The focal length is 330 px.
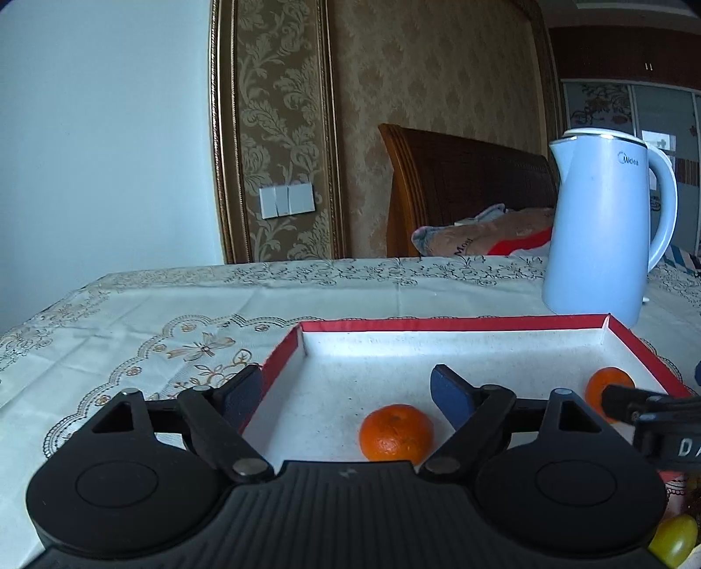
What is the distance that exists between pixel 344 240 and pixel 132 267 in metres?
0.689

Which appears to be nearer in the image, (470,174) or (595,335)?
(595,335)

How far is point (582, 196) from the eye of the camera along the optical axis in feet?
0.954

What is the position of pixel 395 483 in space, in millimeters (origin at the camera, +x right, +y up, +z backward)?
(9, -37, -54)

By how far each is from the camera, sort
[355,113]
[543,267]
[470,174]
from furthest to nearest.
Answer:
[470,174]
[355,113]
[543,267]

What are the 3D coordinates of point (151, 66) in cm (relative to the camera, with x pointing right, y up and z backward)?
(-55.2, 63.5, -63.8)

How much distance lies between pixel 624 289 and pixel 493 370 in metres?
0.212

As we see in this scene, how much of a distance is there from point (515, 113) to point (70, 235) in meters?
2.431

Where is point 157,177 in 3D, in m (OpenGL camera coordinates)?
(-0.518, 0.310, -0.753)

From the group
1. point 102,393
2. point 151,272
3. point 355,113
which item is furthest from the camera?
point 355,113

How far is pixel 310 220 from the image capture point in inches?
39.55

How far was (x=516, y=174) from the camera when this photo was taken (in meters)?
1.673

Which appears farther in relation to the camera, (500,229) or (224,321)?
(500,229)

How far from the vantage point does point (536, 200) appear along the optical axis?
1833 millimetres

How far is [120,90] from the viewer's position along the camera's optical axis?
2.062ft

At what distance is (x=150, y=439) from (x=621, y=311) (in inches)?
17.09

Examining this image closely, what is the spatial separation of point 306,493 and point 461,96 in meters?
1.787

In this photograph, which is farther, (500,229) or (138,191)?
(500,229)

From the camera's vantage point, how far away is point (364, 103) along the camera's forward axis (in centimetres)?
107.0

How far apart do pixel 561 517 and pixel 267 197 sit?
94.8 cm

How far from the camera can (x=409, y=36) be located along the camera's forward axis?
1106 millimetres

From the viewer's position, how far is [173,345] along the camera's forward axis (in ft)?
1.082

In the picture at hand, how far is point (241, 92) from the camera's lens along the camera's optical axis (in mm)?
761
